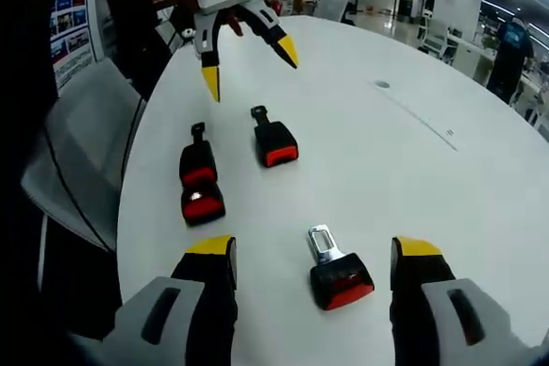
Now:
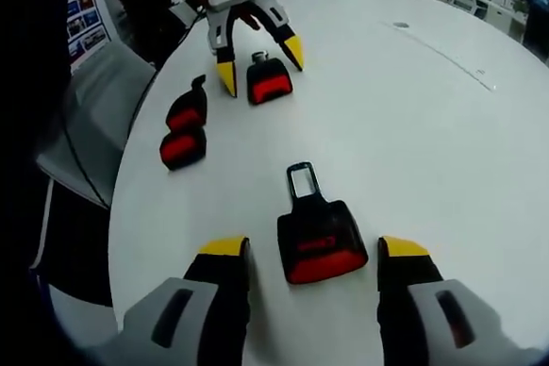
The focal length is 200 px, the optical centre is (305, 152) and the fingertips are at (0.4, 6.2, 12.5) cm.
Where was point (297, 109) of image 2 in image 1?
[303, 177]
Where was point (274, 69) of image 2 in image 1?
[281, 135]
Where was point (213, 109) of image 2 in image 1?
[221, 164]
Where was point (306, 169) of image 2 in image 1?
[323, 231]
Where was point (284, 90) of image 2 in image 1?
[291, 157]
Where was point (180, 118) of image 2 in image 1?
[194, 175]
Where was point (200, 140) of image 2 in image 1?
[219, 198]
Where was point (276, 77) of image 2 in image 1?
[288, 149]
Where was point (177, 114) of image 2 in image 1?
[191, 171]
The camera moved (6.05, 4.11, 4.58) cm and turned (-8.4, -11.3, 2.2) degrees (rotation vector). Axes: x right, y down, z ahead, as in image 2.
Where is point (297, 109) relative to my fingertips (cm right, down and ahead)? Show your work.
Same point in image 1: (303, 177)
Lens distortion: small
Corrected for the turn = (303, 177) rotated by (8.4, 11.3, -2.2) degrees = (343, 147)
Disparity in x = 343 − 297 = 46 px
Pixels from centre = 343 − 305 = 38 px
Depth = (focal length × move right − pixels from centre × move ahead) ÷ disparity = (200 × 6.05 − 38 × 4.58) ÷ 46 = (1210 − 174.04) ÷ 46 = 1035.96 ÷ 46 = 22.5 cm
Right of the camera = (x − centre x) × depth ÷ focal length = (297 − 305) × 22.5 ÷ 200 = -0.9 cm
Down from the camera = (y − centre y) × depth ÷ focal length = (109 − 152) × 22.5 ÷ 200 = -4.8 cm
From the fingertips = (right, down, depth) − fingertips = (-0.9, -4.8, 22.5) − (0.4, 6.2, 12.5) = (-1.3, -11.0, 10.0) cm
Is that point where the fingertips would close? no
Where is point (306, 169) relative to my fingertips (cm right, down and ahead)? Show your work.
Same point in image 1: (323, 231)
Lens distortion: small
Corrected for the turn = (323, 231) rotated by (8.4, 11.3, -2.2) degrees = (365, 200)
Disparity in x = 365 − 306 = 59 px
Pixels from centre = 365 − 305 = 60 px
Depth = (focal length × move right − pixels from centre × move ahead) ÷ disparity = (200 × 6.05 − 60 × 4.58) ÷ 59 = (1210 − 274.8) ÷ 59 = 935.2 ÷ 59 = 15.9 cm
Right of the camera = (x − centre x) × depth ÷ focal length = (306 − 305) × 15.9 ÷ 200 = 0.1 cm
Down from the camera = (y − centre y) × depth ÷ focal length = (169 − 152) × 15.9 ÷ 200 = 1.4 cm
From the fingertips = (right, down, depth) − fingertips = (0.1, 1.4, 15.9) − (0.4, 6.2, 12.5) = (-0.3, -4.8, 3.4) cm
Is that point where the fingertips would close? no
